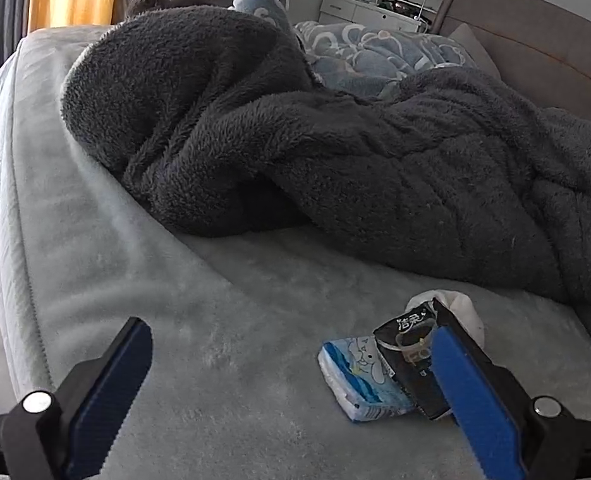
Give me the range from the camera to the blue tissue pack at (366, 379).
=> Roughly 23.2 cm from the viewpoint.
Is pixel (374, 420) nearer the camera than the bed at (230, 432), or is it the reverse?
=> The bed at (230, 432) is nearer the lens.
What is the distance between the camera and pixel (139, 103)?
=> It's roughly 29.0 cm from the lens.
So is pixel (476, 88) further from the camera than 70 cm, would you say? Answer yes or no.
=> No.
